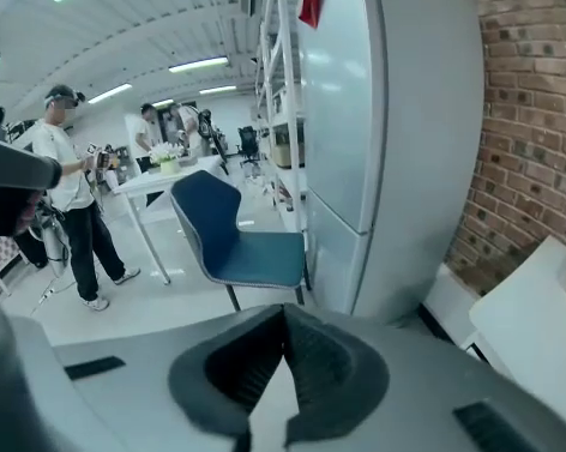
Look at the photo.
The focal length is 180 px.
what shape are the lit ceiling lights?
they're long, thin strips.
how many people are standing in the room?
three people
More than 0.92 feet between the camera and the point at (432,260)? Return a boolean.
True
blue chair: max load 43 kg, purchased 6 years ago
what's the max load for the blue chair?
the blue chair's max load is 43 kg.
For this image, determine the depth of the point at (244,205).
7.9 feet
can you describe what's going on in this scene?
it's a bright indoor workspace with a white floor, where a few people in light tops are standing around a white table with flowers on it. a blue chair sits in front of a tall fridge-like cabinet, with a brick-patterned wall off to the right. dark gripper jaws show at the bottom of the view.
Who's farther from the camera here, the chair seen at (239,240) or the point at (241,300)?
The point at (241,300)
